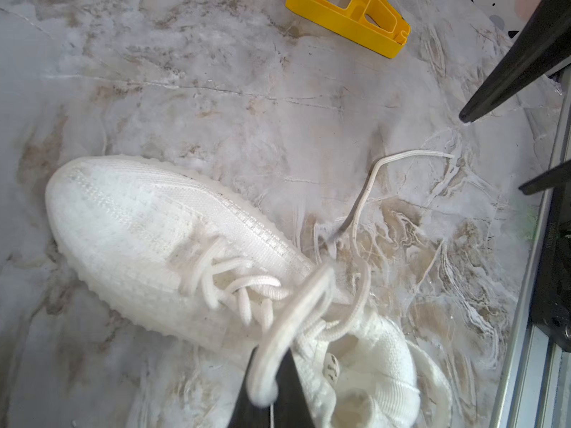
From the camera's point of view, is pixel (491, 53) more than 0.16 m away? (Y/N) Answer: Y
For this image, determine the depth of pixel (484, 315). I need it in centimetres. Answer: 23.5 cm
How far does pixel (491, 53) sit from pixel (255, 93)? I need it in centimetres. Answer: 37.2 cm
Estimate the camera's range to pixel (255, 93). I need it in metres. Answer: 0.208 m
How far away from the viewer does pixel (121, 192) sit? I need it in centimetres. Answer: 12.0 cm
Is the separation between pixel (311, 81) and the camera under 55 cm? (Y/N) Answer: Y
